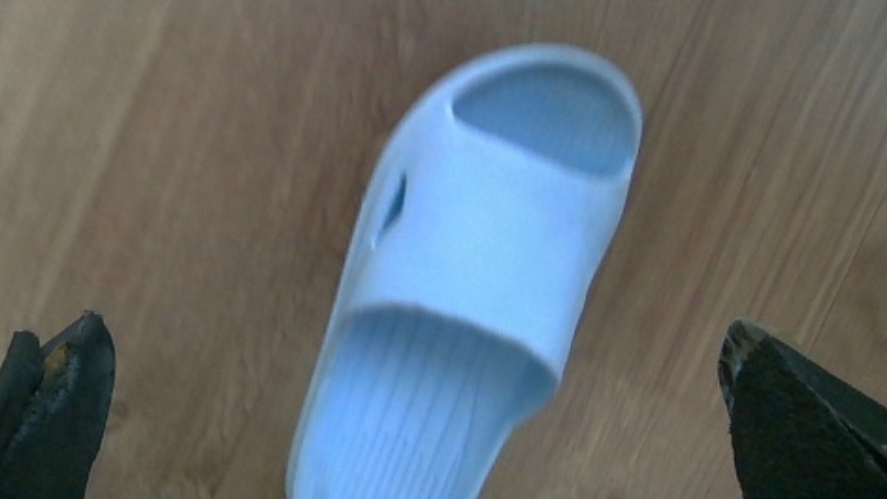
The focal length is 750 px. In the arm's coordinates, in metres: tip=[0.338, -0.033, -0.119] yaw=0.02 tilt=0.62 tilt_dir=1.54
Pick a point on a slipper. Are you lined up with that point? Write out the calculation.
Slipper: at (492, 204)
Where the gripper would land if lowered straight down: (333, 281)
Offset right in the picture ≈ 0.059 m
Offset up in the picture ≈ 0.033 m
Picture right, in the arm's axes = (cos(yaw), sin(yaw)) = (cos(0.02), sin(0.02)) = (1.000, 0.020)
Picture up, in the arm's axes = (-sin(yaw), cos(yaw)) = (-0.020, 1.000)
Move = offset right * picture right + offset up * picture up = 0.059 * (1.000, 0.020) + 0.033 * (-0.020, 1.000) = (0.058, 0.034) m
New position = tip + move = (0.338, -0.033) + (0.058, 0.034) = (0.396, 0.001) m
Length of the move = sqrt(0.058^2 + 0.034^2) = 0.067 m
Lined up (within 0.02 m)? 0.067 >= 0.02, so no
